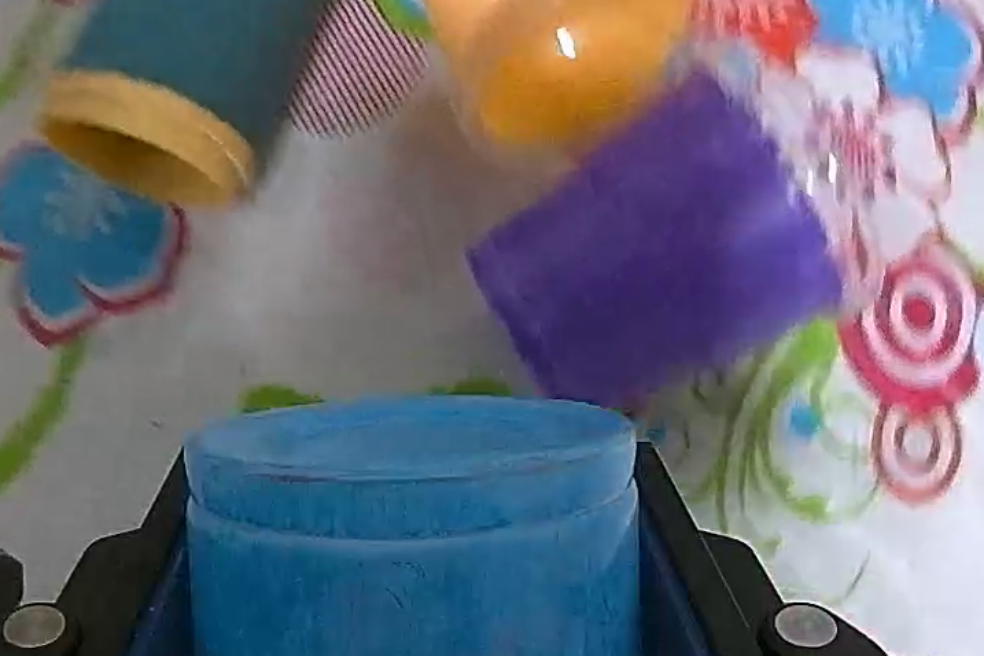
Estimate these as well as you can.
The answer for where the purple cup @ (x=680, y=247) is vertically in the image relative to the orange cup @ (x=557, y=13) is down.
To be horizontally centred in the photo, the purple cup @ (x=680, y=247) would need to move left.
